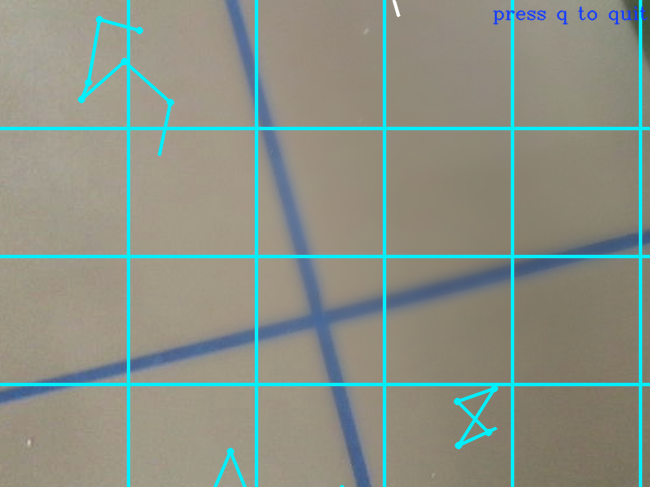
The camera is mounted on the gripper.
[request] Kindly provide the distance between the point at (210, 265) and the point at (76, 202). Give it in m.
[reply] approximately 0.110 meters
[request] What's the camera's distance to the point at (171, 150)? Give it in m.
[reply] approximately 0.390 meters
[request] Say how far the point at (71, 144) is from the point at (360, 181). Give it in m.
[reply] approximately 0.214 meters
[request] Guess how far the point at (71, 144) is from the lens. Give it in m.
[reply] approximately 0.395 meters
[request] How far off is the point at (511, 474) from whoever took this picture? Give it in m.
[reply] approximately 0.369 meters
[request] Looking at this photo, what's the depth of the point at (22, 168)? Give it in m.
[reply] approximately 0.397 meters
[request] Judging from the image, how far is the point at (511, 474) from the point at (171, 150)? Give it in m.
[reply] approximately 0.329 meters
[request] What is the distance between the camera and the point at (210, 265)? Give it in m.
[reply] approximately 0.386 meters
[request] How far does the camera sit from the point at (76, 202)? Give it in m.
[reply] approximately 0.394 meters
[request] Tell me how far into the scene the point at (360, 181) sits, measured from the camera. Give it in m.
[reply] approximately 0.380 meters
